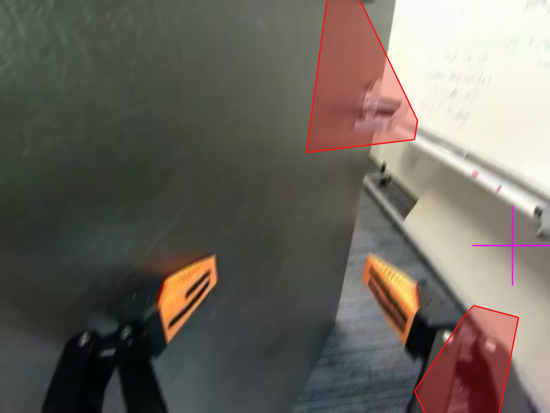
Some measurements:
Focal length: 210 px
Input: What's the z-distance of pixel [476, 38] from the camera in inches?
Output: 30.0
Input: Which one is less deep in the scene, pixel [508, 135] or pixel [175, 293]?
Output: pixel [175, 293]
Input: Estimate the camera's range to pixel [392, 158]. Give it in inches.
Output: 76.0
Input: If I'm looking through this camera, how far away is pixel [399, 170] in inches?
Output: 72.4
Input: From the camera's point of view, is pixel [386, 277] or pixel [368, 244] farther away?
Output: pixel [368, 244]
